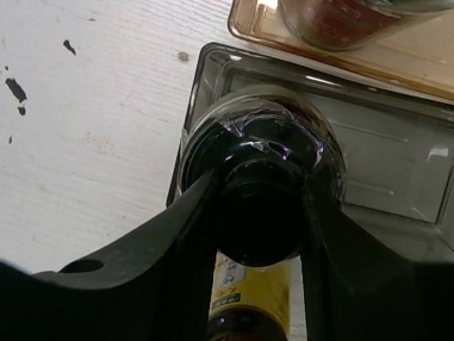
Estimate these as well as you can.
Comparing distances from the fingertips to the rack at (435, 172) and to the yellow bottle at (256, 295), the shorter one belongs to the yellow bottle.
